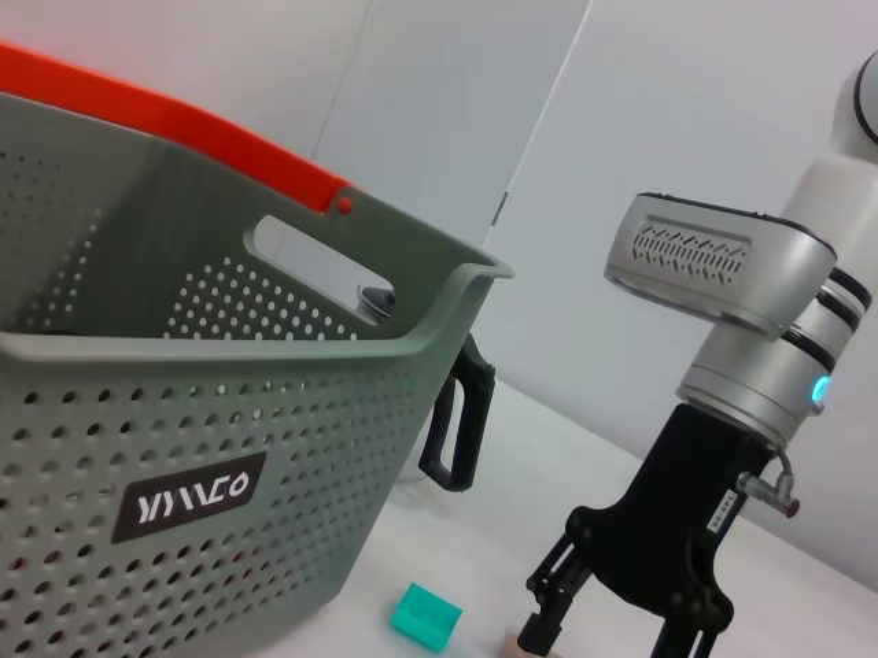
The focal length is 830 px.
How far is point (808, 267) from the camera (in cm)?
36.8
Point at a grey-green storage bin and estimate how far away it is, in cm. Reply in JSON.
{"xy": [196, 485], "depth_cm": 26.8}
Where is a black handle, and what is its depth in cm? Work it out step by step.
Location: (471, 370)
Edges: (441, 487), (479, 352)
Size in the image = sqrt((479 - 441)^2 + (487 - 352)^2) = 140 px
Real size: about 9.7 cm
Distance = focal length * real size / size in the image = 830 * 9.7 / 140 = 57.5 cm
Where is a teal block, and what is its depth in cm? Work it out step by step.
Location: (425, 617)
Edges: (400, 603), (451, 632)
Size in the image = sqrt((451 - 400)^2 + (632 - 603)^2) = 59 px
Real size: about 3.0 cm
Distance = focal length * real size / size in the image = 830 * 3.0 / 59 = 42.2 cm
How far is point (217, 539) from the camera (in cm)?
29.2
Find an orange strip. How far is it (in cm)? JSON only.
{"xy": [32, 76], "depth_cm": 42.3}
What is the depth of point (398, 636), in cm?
42.8
